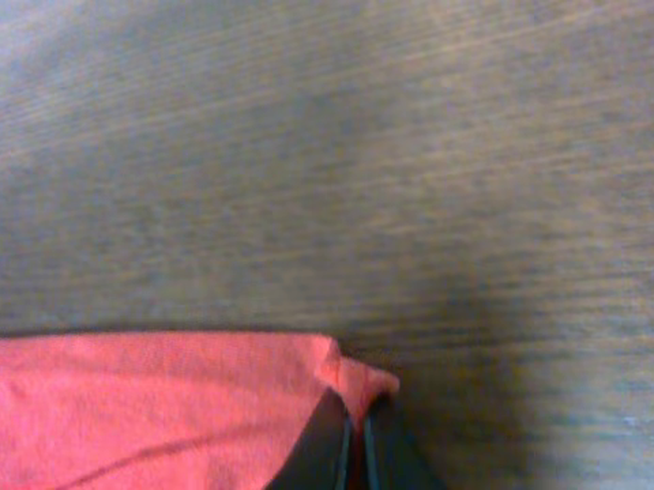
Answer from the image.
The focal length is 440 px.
**Question:** the depth at the point at (587, 143)? Answer in cm. A rough figure will do.
**Answer:** approx. 10 cm

**Question:** Need depth of the point at (326, 168) from the camera. Answer in cm. A rough figure will do.
**Answer:** approx. 12 cm

**Question:** quick check: the point at (285, 153) or the point at (572, 66) closer to cam?
**Answer:** the point at (572, 66)

